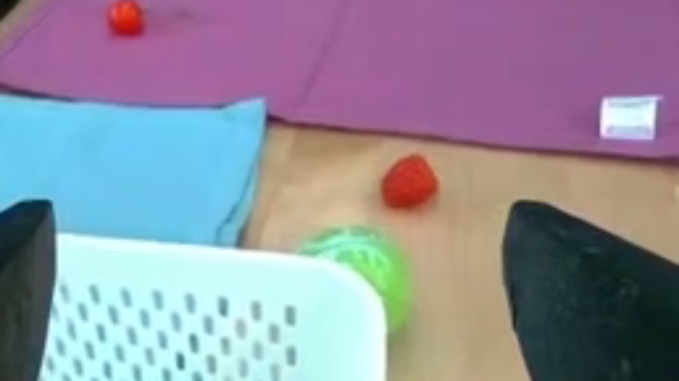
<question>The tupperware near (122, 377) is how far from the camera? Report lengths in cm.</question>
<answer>30.3 centimeters.</answer>
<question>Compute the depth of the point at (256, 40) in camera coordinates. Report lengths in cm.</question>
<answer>55.4 centimeters.</answer>
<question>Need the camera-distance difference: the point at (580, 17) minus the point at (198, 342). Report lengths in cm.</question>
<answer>27.8 centimeters.</answer>
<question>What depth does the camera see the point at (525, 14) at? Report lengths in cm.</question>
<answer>57.6 centimeters.</answer>
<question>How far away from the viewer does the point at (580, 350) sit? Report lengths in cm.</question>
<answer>9.5 centimeters.</answer>
